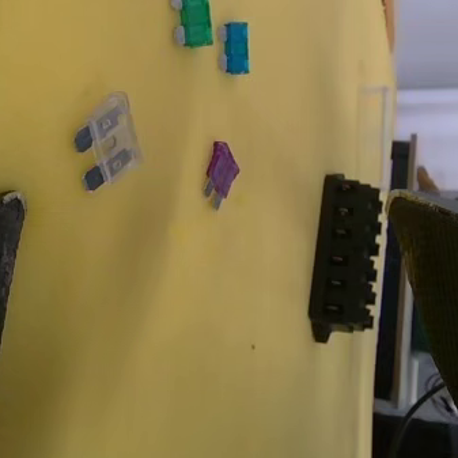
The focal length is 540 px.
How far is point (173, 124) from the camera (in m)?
0.16
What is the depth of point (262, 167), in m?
0.24
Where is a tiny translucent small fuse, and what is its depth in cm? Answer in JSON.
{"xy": [108, 133], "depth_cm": 12.5}
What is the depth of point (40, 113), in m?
0.11
